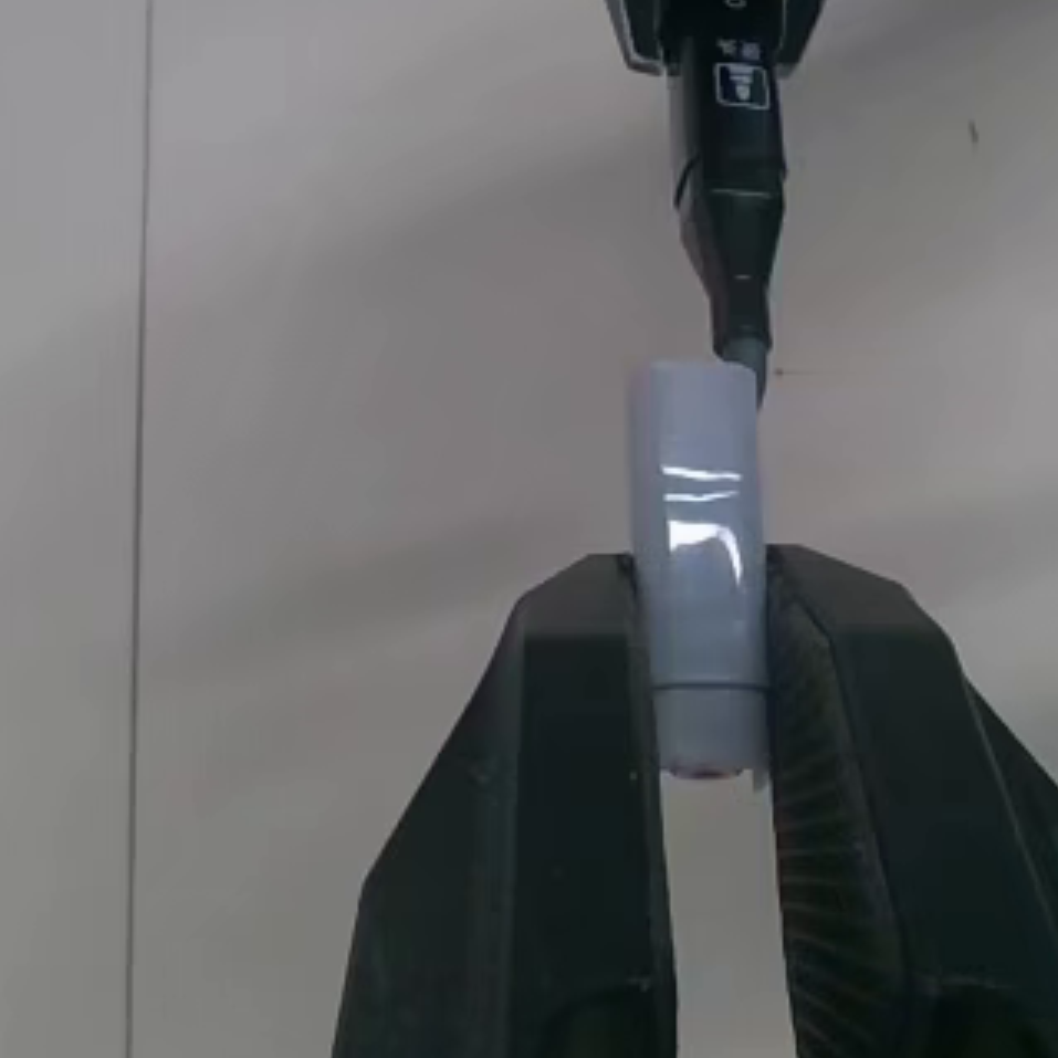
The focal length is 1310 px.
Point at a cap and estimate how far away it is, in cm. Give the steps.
Pixel: (698, 548)
Opposite edges: (690, 360), (707, 778)
Span in pixels = sqrt((707 - 690)^2 + (778 - 360)^2) = 418 px
Actual span: about 3.1 cm
Depth = focal length * actual span / span in pixels = 1310 * 3.1 / 418 = 9.7 cm
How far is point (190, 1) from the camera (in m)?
0.352
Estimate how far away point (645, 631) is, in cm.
9.3
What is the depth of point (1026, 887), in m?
0.064
